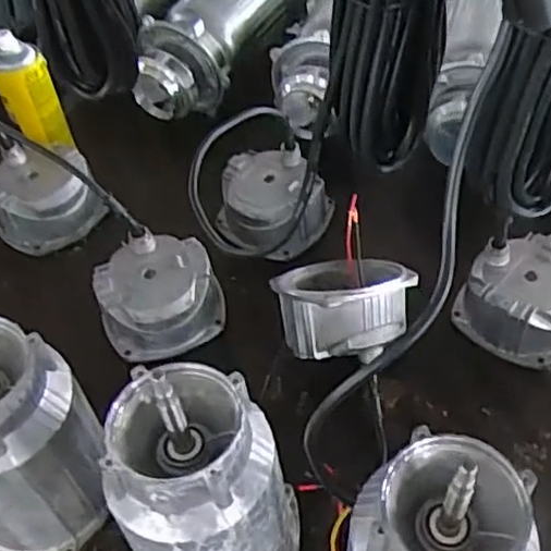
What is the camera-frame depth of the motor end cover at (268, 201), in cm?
82.7
